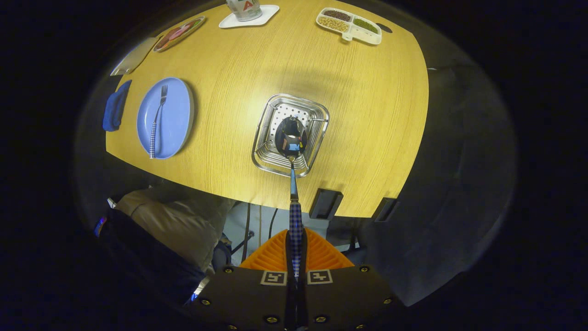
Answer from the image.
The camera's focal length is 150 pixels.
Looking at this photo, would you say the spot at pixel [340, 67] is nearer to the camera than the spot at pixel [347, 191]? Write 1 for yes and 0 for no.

1

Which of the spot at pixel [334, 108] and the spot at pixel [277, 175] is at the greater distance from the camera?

The spot at pixel [277, 175].

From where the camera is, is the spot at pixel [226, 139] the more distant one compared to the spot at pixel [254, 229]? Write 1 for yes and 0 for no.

0

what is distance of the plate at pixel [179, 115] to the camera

8.7 inches.

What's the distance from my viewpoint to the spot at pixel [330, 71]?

8.4 inches.

